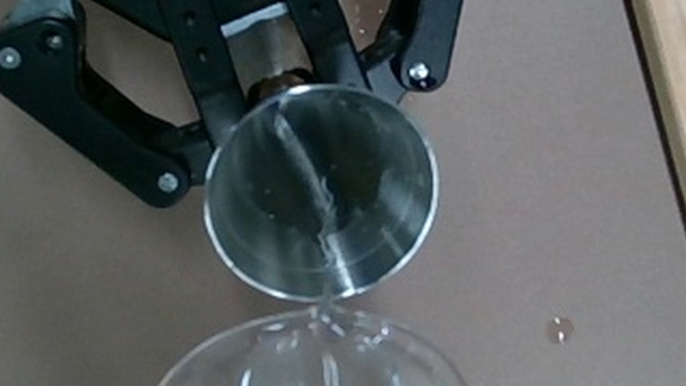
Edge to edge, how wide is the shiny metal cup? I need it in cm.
4
